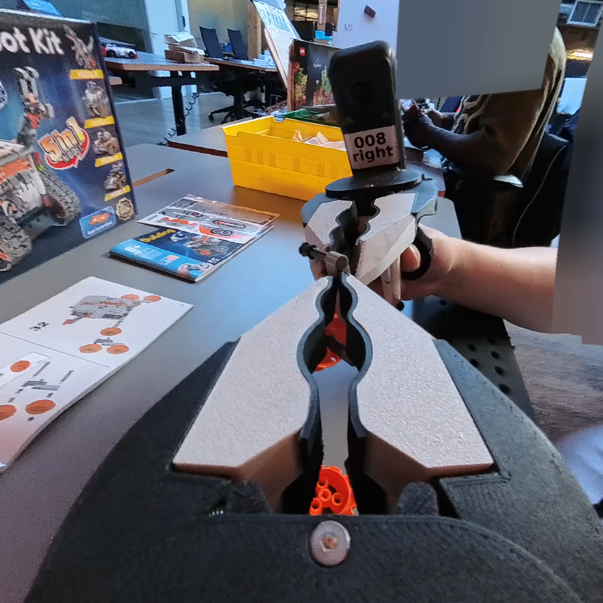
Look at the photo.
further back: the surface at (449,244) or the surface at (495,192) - the surface at (495,192)
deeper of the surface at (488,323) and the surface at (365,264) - the surface at (488,323)
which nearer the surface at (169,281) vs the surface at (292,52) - the surface at (169,281)
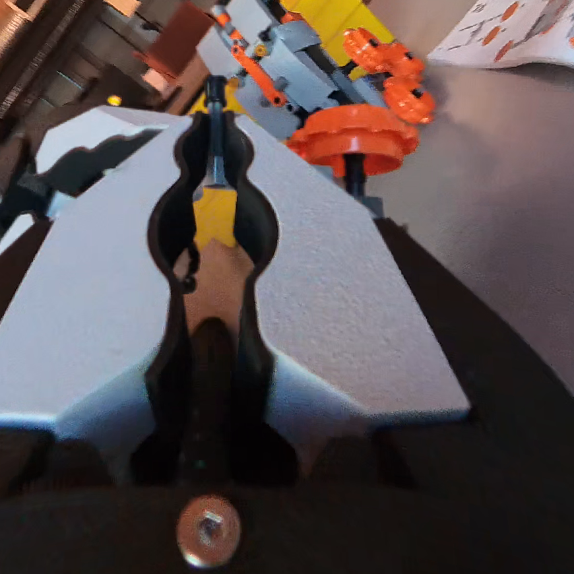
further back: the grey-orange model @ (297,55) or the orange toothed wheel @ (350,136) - the grey-orange model
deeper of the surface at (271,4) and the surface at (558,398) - the surface at (271,4)
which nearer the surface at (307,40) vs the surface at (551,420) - the surface at (551,420)
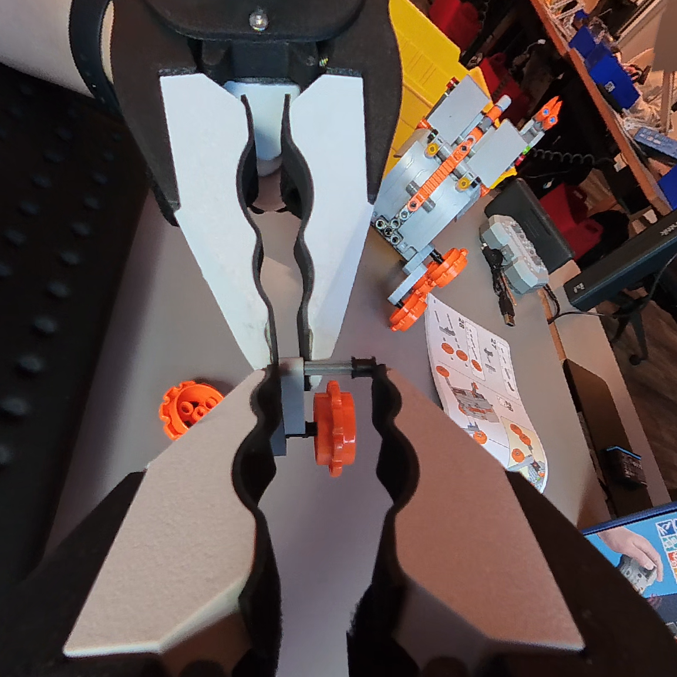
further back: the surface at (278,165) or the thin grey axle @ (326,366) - the surface at (278,165)
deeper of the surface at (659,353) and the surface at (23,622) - the surface at (659,353)
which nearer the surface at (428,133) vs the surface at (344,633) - the surface at (344,633)
